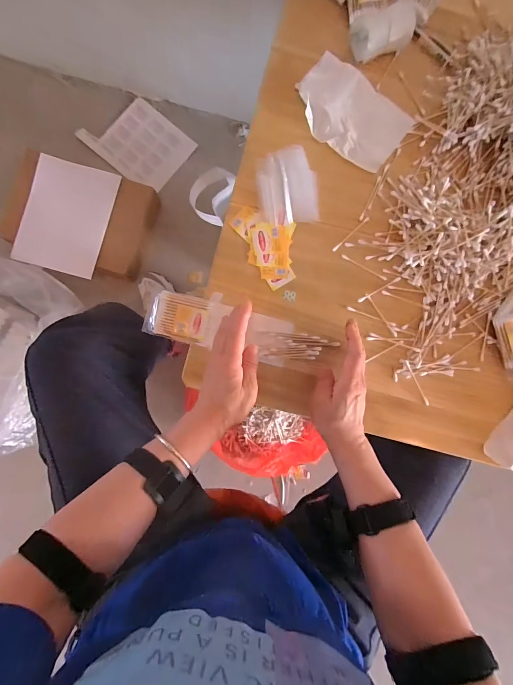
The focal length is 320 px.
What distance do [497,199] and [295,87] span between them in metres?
0.348

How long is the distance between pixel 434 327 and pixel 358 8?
48.6 cm

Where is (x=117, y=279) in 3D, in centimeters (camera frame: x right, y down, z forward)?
(-46.1, -20.8, 106.5)

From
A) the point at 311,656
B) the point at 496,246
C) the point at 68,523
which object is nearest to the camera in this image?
the point at 311,656

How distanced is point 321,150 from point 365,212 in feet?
0.371

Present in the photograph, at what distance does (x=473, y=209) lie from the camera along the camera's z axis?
0.476 meters

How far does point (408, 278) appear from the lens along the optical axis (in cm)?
47.6

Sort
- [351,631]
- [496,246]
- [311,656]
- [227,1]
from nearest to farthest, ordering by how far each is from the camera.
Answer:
[311,656] < [351,631] < [496,246] < [227,1]

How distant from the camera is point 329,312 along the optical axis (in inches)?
18.58

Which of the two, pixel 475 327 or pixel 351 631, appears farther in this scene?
pixel 475 327

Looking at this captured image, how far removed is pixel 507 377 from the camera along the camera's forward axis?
1.560 ft

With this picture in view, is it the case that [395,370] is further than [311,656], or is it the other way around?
[395,370]

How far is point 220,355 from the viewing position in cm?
38.8

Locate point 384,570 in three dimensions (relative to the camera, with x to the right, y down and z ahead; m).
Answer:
(0.126, 0.224, 0.316)

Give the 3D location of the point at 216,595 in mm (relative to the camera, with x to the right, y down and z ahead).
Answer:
(-37, 230, 292)

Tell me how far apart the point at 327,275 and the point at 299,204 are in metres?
0.113

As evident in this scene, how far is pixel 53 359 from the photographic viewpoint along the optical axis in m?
0.493

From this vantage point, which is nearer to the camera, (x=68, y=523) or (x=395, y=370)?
(x=68, y=523)

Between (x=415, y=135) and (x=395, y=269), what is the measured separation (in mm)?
208

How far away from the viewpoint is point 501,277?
18.96 inches

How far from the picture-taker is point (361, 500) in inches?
13.86

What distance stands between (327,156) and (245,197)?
139 mm

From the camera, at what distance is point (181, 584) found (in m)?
0.300
